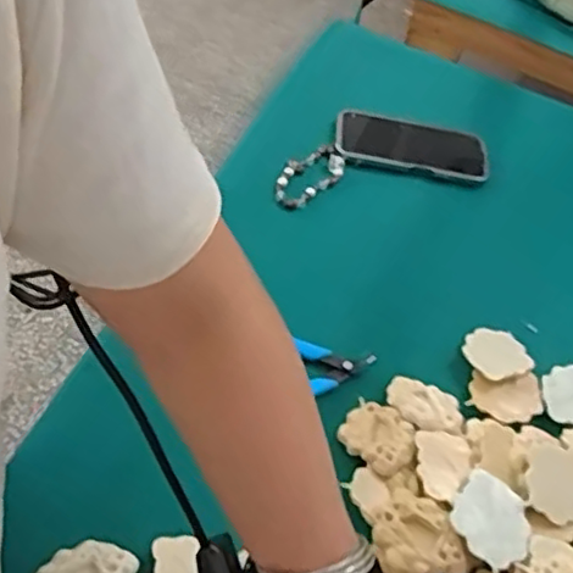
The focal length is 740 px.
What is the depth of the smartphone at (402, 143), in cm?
83.4
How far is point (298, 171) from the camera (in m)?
0.772
